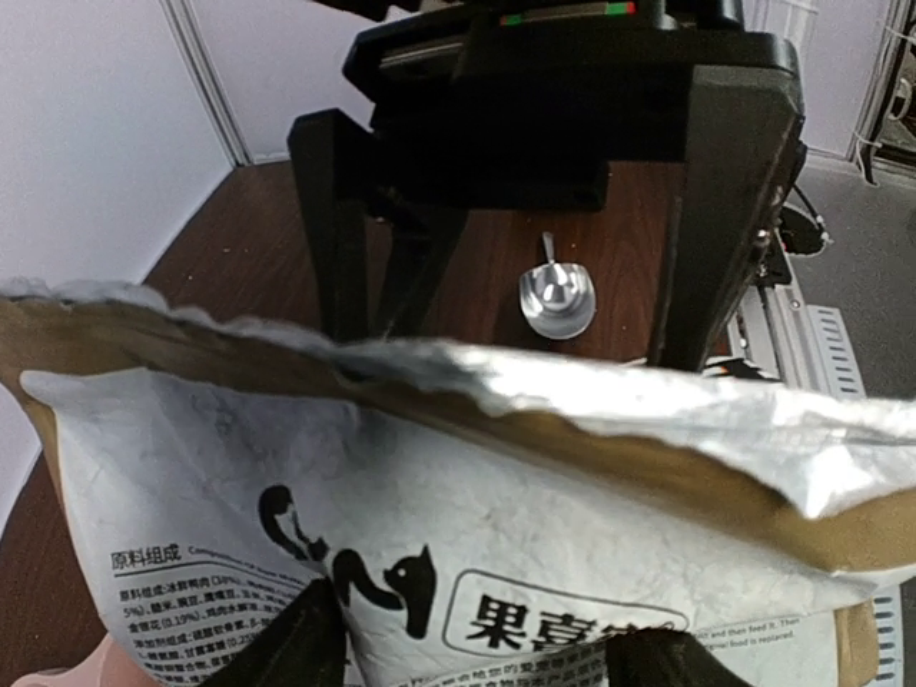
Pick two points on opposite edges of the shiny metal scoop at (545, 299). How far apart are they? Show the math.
Physical span ≈ 6.5 cm
Edge pixels: (525, 319), (580, 266)
Apparent span = √((580 − 525)² + (319 − 266)²) = 76 px
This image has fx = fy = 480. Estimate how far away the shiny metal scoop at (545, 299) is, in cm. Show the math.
Distance = focal length × physical span / apparent span = 480 × 6.5 / 76 = 41.1 cm
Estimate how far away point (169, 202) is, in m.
0.619
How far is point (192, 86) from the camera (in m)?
0.613
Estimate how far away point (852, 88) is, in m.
0.449
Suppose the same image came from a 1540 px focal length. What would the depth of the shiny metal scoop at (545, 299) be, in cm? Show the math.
Distance = focal length × physical span / apparent span = 1540 × 6.5 / 76 = 131.7 cm
